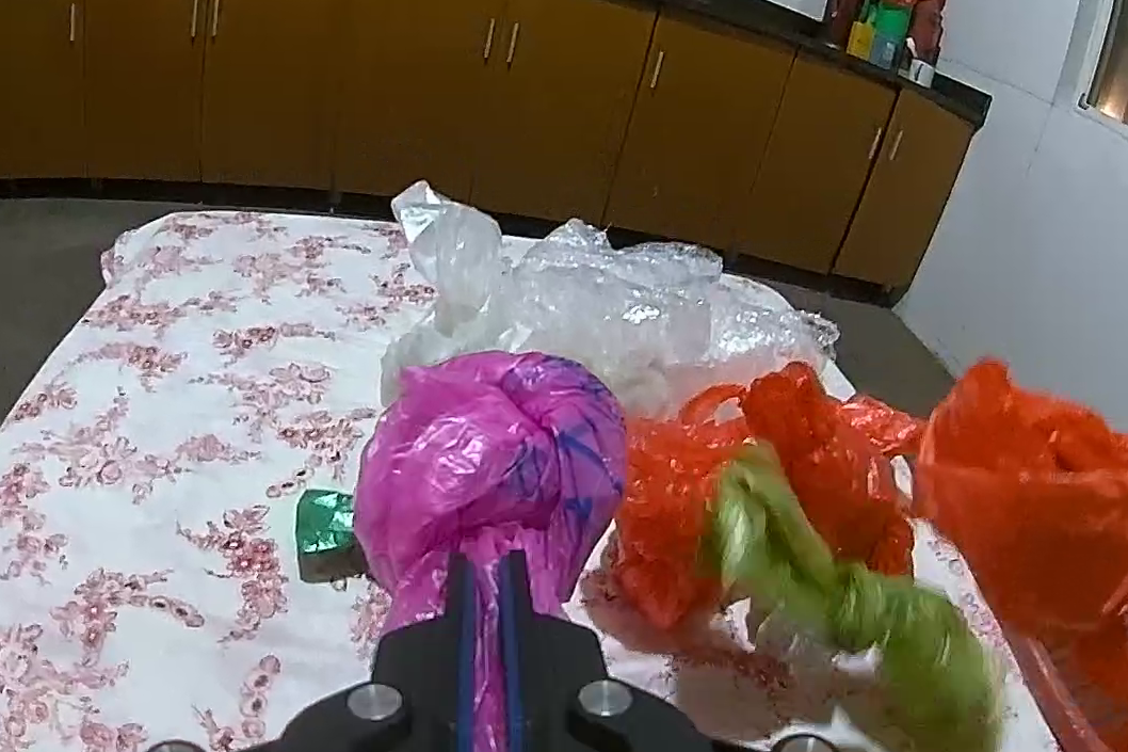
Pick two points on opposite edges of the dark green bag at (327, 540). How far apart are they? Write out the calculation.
Real size ≈ 3.9 cm
Edge pixels: (319, 489), (335, 582)
Apparent size = √((335 - 319)² + (582 - 489)²) = 94 px
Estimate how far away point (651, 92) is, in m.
1.529
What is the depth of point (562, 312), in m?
0.305
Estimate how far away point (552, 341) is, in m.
0.301
